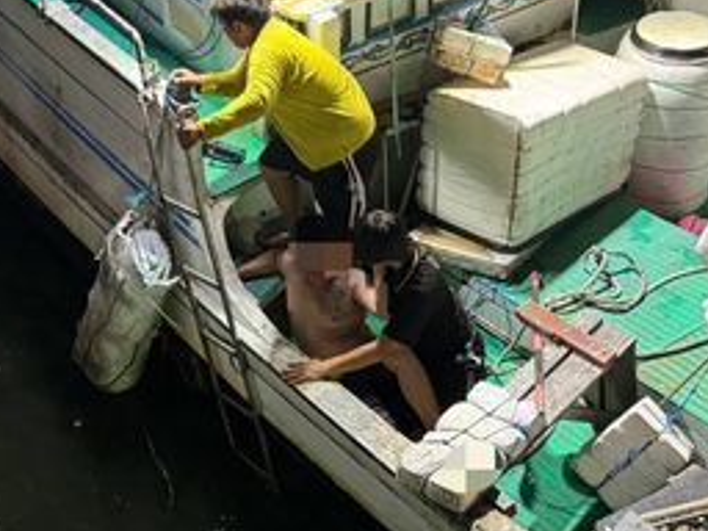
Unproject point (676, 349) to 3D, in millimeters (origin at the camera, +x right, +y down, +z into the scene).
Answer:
(1804, 465, 6849)

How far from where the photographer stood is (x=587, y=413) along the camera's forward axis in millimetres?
6295

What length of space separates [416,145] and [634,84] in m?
1.36

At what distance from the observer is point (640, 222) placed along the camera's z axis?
7.61 meters

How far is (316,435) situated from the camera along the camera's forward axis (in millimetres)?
6527

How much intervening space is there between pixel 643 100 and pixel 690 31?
21.1 inches

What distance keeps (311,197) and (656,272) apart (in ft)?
6.98

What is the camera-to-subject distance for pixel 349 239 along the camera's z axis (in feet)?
20.7

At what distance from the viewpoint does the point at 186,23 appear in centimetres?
742

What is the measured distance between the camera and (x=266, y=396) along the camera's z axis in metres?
6.90

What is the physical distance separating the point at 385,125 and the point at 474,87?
2.16 feet

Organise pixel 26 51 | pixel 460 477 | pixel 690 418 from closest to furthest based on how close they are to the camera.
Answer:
pixel 460 477 → pixel 690 418 → pixel 26 51

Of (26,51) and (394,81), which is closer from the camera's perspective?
(394,81)

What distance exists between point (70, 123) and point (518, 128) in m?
3.14

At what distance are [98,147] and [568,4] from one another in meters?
3.24

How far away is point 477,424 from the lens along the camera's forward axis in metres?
5.78

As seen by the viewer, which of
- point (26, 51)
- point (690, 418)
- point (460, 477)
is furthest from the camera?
point (26, 51)

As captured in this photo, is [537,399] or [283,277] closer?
[537,399]

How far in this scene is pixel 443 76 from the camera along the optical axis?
740cm

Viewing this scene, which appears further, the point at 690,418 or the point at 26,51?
the point at 26,51

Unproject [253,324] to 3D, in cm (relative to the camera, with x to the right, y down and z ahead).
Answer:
(-56, 33, 657)

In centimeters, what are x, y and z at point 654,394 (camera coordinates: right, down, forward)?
(163, 69, 666)

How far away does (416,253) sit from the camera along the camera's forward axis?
6550mm
